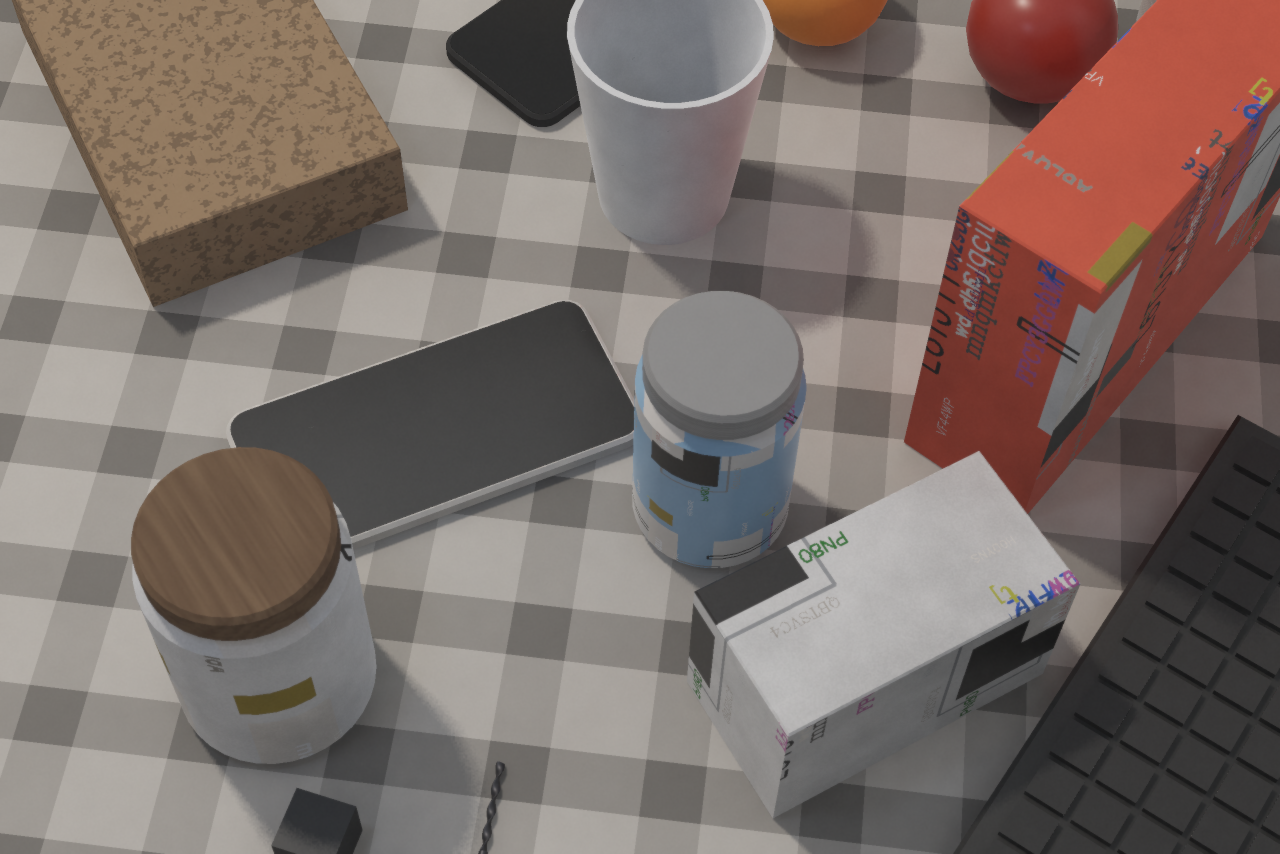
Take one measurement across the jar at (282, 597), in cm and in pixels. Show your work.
Real span ≈ 7.1 cm
Edges: (151, 634), (358, 577)
Span in the image = √((358 - 151)² + (634 - 577)²) = 215 px
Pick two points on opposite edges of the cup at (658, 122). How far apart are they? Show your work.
Real span ≈ 6.8 cm
Edges: (584, 122), (750, 122)
Span in the image = 750 - 584 = 166 px
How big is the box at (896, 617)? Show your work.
Real span ≈ 13.9 cm
Edges: (710, 717), (1045, 538)
Span in the image = √((1045 - 710)² + (717 - 538)²) = 380 px
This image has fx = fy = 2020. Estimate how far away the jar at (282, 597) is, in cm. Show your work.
Depth = focal length · real span / span in the image = 2020 · 7.1 / 215 = 66.7 cm
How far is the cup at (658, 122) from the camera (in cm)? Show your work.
Depth = focal length · real span / span in the image = 2020 · 6.8 / 166 = 82.7 cm
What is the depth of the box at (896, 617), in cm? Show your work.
Depth = focal length · real span / span in the image = 2020 · 13.9 / 380 = 73.9 cm
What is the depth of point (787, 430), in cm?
72.4
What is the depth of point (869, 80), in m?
0.935
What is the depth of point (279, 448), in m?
0.812
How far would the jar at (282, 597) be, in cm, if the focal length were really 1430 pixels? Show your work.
Depth = focal length · real span / span in the image = 1430 · 7.1 / 215 = 47.2 cm
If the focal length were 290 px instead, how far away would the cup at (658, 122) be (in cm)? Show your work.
Depth = focal length · real span / span in the image = 290 · 6.8 / 166 = 11.9 cm
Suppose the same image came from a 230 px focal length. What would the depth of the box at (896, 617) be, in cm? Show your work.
Depth = focal length · real span / span in the image = 230 · 13.9 / 380 = 8.4 cm
